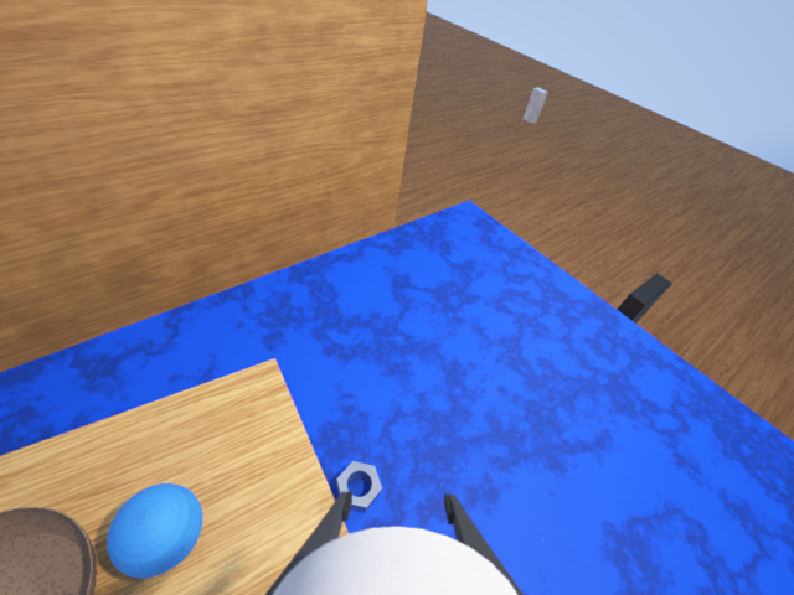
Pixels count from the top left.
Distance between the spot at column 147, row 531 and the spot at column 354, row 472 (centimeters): 17
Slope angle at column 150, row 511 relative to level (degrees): 9
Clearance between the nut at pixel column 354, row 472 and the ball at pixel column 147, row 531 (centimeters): 12
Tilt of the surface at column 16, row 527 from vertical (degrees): 29
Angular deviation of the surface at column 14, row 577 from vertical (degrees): 90
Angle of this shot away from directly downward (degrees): 43
